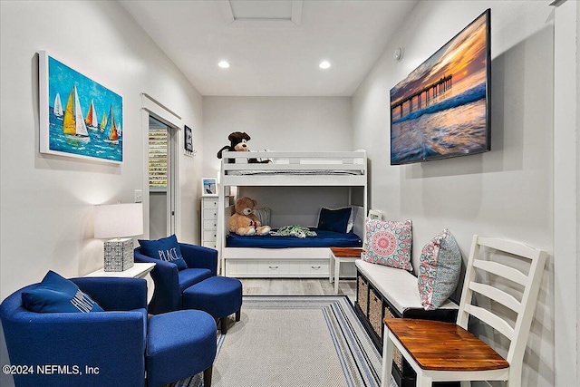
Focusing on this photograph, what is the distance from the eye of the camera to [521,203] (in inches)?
55.4

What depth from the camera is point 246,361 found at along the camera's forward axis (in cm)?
215

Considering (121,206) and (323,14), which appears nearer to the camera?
(121,206)

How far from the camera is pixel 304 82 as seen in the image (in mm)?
4500

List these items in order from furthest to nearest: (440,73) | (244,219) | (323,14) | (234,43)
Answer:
(244,219), (234,43), (323,14), (440,73)

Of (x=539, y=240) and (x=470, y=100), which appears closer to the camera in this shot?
(x=539, y=240)

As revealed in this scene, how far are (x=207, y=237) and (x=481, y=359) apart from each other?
3791 millimetres

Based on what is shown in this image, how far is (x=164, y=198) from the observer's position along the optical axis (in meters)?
4.16

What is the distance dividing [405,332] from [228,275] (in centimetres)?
283

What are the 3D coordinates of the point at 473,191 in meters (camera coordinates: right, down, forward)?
(1.07, -0.01, 1.77)

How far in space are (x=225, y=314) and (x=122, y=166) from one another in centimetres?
153

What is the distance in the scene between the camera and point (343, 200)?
5.15 meters

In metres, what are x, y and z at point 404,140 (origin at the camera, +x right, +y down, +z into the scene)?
(0.95, -0.44, 2.54)

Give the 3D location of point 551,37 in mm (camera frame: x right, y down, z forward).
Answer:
(1076, -641, 1257)

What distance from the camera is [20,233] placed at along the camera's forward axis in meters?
1.60

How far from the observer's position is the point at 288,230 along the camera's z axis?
4461mm

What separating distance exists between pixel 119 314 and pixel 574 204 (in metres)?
1.94

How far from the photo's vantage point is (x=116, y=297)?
185 centimetres

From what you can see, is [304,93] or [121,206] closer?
[121,206]

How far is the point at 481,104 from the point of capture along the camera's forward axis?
1.56m

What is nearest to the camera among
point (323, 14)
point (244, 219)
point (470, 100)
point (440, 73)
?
point (470, 100)

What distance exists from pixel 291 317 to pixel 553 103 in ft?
8.10

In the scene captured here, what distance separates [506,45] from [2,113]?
2.52 metres
